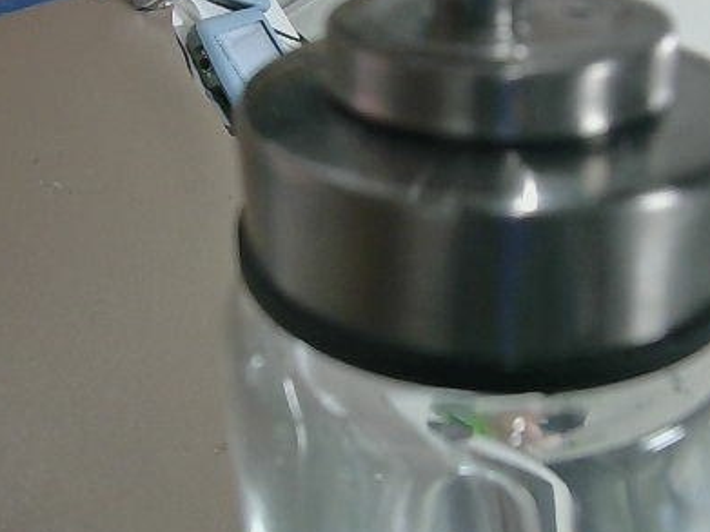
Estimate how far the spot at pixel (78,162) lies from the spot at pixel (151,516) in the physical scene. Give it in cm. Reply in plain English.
18.0 cm

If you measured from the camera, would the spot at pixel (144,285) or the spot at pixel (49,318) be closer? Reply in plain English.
That's the spot at pixel (49,318).

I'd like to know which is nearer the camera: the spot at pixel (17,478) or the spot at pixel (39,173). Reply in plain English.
Going with the spot at pixel (17,478).

